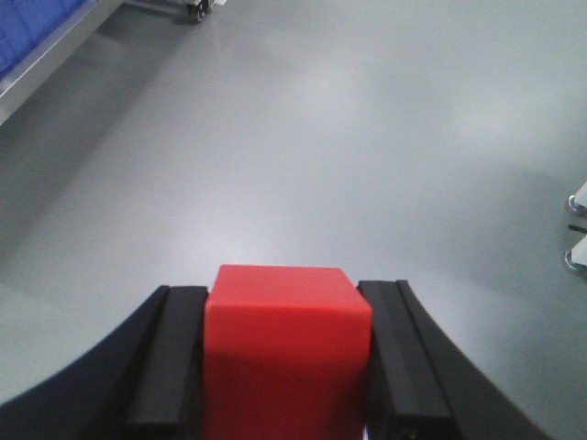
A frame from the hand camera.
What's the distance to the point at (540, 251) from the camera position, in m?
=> 1.24
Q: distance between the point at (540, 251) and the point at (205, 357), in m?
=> 1.35
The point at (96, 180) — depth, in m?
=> 1.36
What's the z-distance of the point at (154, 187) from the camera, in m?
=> 1.34
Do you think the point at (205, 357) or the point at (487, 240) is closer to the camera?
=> point at (205, 357)
